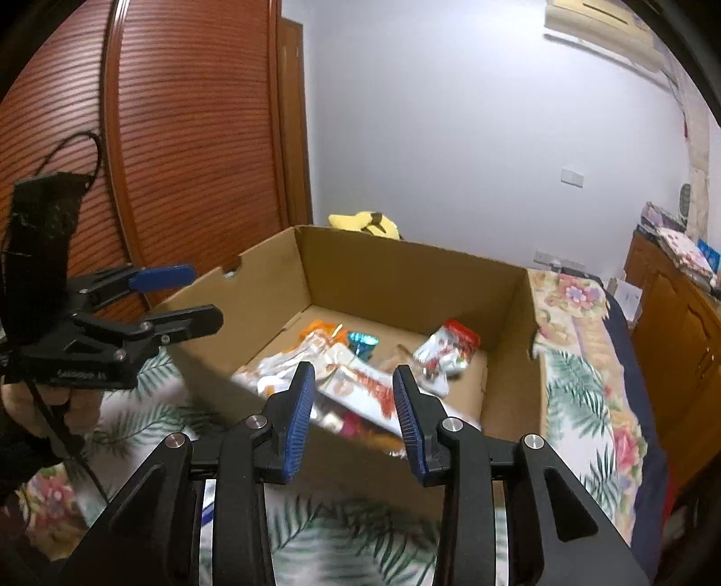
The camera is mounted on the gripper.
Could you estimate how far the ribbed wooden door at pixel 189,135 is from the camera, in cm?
65.3 centimetres
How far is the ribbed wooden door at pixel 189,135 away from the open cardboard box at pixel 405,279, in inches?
32.8 inches
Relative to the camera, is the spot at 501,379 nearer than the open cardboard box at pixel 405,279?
Yep
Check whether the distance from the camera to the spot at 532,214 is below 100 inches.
Yep
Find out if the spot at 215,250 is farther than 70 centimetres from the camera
Yep
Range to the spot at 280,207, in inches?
45.7 inches
